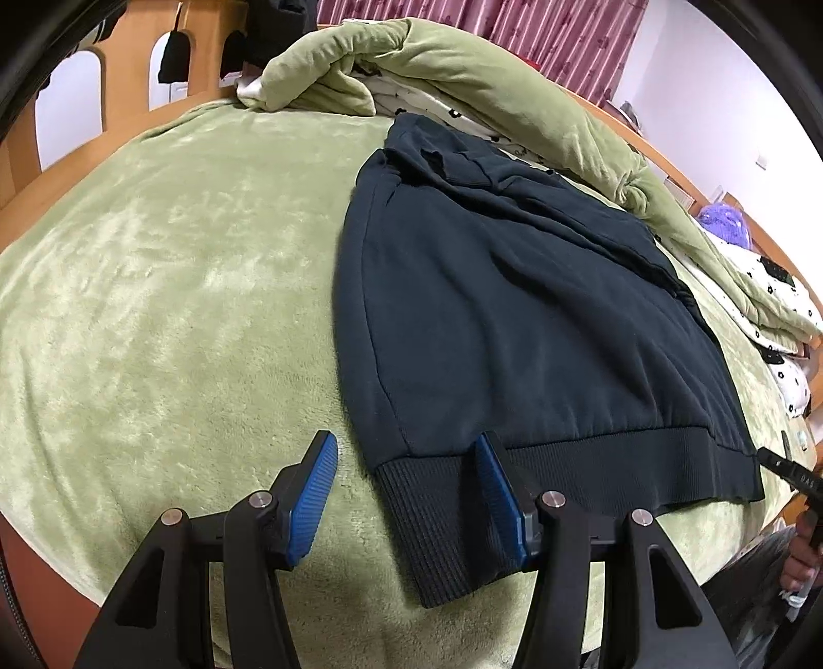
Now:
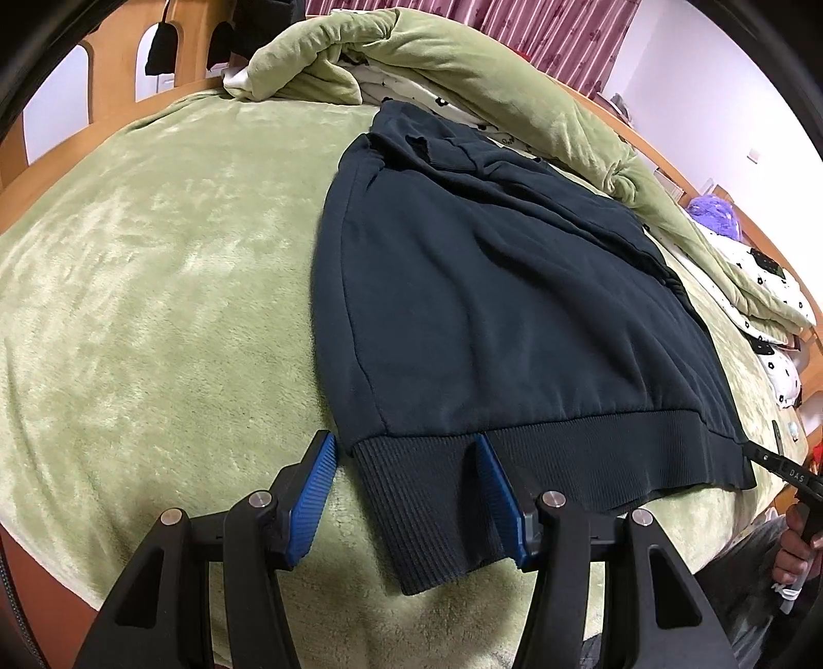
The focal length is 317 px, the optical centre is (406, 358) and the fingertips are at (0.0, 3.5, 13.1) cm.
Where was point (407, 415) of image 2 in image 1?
[428, 435]
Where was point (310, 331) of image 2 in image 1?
[333, 351]
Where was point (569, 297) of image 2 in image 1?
[581, 314]
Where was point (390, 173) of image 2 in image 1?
[406, 189]
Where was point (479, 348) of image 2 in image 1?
[495, 366]
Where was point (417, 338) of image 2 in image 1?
[437, 359]
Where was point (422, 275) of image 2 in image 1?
[440, 296]
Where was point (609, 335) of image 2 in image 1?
[620, 351]
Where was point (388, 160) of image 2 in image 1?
[404, 176]
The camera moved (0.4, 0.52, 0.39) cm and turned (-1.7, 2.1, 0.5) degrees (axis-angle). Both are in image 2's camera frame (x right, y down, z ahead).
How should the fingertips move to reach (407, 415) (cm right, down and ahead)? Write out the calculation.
In image 1: (428, 435)
Lens distortion: small
With the camera's turn undone = (428, 435) rotated by (1.7, -2.1, -0.5) degrees = (417, 425)
Disparity in x = 417 - 407 = 10 px
Pixels from centre = 417 - 406 = 11 px
Depth = (focal length × move right - pixels from centre × move ahead) / disparity = (317 × 0.4 - 11 × 0.39) / 10 = (126.8 - 4.29) / 10 = 122.51 / 10 = 12.3 cm
Right of the camera = (x - centre x) × depth / focal length = (407 - 406) × 12.3 / 317 = 0.0 cm
Down from the camera = (y - centre y) × depth / focal length = (415 - 358) × 12.3 / 317 = 2.2 cm
Offset = (right, down, depth) - fingertips = (0.0, 2.2, 12.3) - (0.0, 3.5, 13.1) = (0.0, -1.3, -0.8) cm
Between the fingers? maybe
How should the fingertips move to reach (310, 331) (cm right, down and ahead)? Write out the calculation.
In image 1: (333, 351)
Lens distortion: too large to triangulate
Estimated depth ≈ 13.9 cm
Right of the camera = (x - centre x) × depth / focal length = (310 - 406) × 13.9 / 317 = -4.2 cm
Down from the camera = (y - centre y) × depth / focal length = (331 - 358) × 13.9 / 317 = -1.2 cm
Offset = (right, down, depth) - fingertips = (-4.2, -1.2, 13.9) - (0.0, 3.5, 13.1) = (-4.2, -4.7, 0.8) cm
Between the fingers? no
